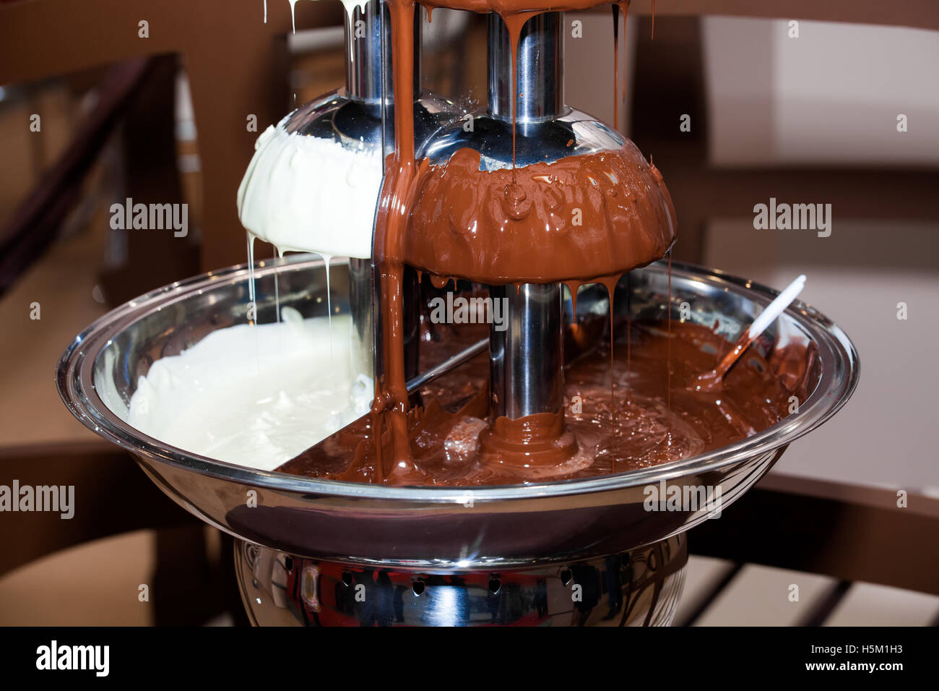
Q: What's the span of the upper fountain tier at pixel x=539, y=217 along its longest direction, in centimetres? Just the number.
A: 13.7
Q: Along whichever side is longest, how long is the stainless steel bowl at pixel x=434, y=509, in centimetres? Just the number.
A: 38.5
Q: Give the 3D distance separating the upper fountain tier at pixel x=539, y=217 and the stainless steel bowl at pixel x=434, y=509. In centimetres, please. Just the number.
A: 15.8
